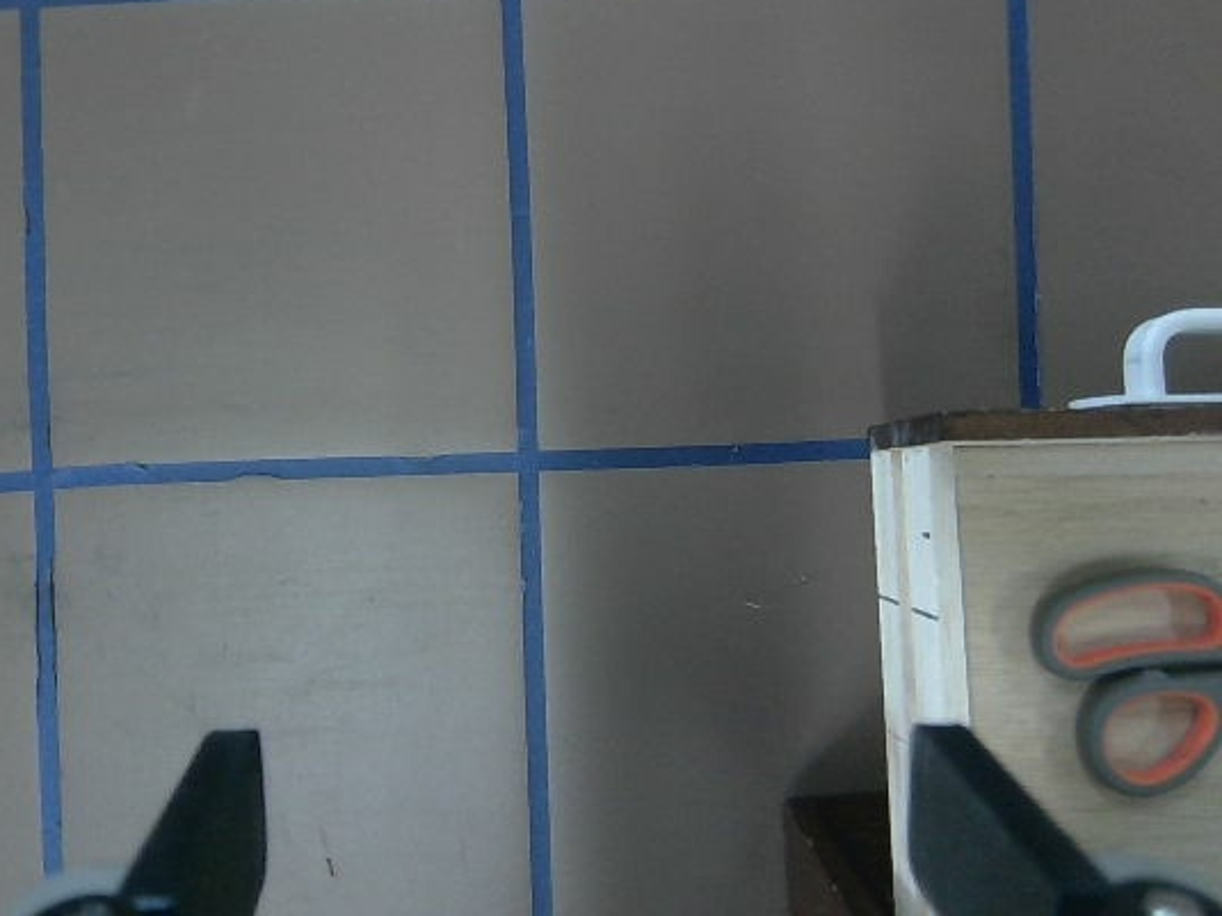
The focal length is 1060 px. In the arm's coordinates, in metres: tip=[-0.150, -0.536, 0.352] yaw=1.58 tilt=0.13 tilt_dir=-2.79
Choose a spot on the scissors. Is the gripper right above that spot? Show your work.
Scissors: at (1138, 631)
Where the gripper would land: (557, 504)
Gap right in the image ≈ 0.213 m
Gap up in the image ≈ -0.036 m
Image right, in the arm's axes = (cos(yaw), sin(yaw)) = (cos(1.58), sin(1.58)) = (-0.009, 1.000)
Image up, in the arm's axes = (-sin(yaw), cos(yaw)) = (-1.000, -0.009)
Move = gap right × image right + gap up × image up = 0.213 × (-0.009, 1.000) + (-0.036) × (-1.000, -0.009) = (0.034, 0.213) m
Goal = tip + move = (-0.150, -0.536) + (0.034, 0.213) = (-0.116, -0.323) m
Distance to move = √(0.034² + 0.213²) = 0.216 m
Lined up (within 0.02 m)? 0.216 ≥ 0.02, so no
